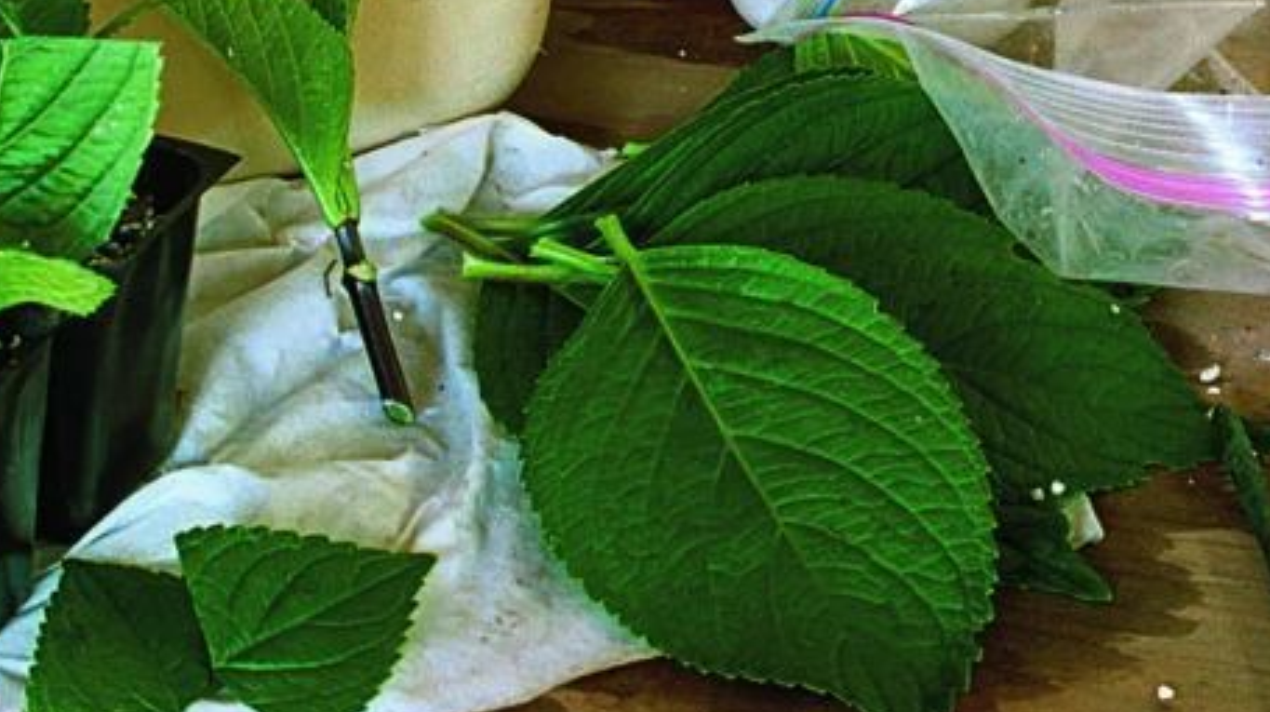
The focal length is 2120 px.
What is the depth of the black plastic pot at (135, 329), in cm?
54.1
